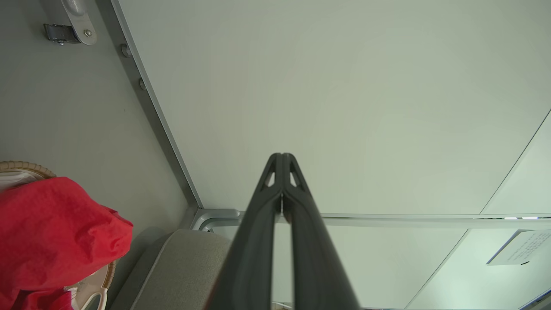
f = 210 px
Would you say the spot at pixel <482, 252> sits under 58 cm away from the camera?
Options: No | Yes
No
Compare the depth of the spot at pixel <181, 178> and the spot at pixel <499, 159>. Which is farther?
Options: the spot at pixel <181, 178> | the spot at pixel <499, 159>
the spot at pixel <181, 178>
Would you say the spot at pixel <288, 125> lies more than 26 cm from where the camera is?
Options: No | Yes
Yes
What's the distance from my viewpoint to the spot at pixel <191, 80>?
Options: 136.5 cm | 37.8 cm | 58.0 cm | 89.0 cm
58.0 cm
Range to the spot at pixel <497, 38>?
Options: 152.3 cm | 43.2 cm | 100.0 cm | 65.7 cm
43.2 cm
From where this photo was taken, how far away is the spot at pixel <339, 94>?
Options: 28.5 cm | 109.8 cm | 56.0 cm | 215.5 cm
56.0 cm
